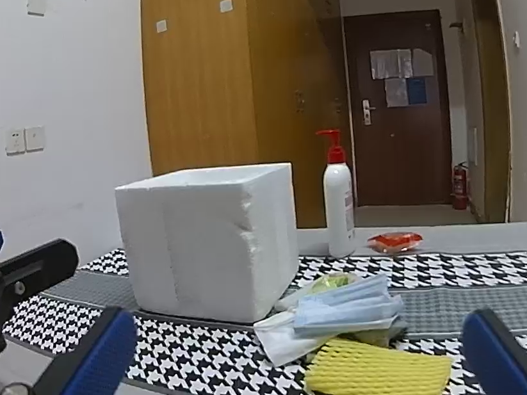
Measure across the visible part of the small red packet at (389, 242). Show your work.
Physical size ~ 9.0 cm
Edges: (367, 244), (421, 241)
Size in pixels = sqrt((421 - 367)**2 + (244 - 241)**2) = 54 px
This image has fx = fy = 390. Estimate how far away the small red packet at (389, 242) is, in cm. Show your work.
Depth = focal length * physical size / size in pixels = 390 * 9.0 / 54 = 65.0 cm
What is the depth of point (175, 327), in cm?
42.8
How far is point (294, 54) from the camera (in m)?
2.24
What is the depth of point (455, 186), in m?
3.74
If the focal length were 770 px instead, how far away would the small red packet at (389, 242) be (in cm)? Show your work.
Depth = focal length * physical size / size in pixels = 770 * 9.0 / 54 = 128.3 cm
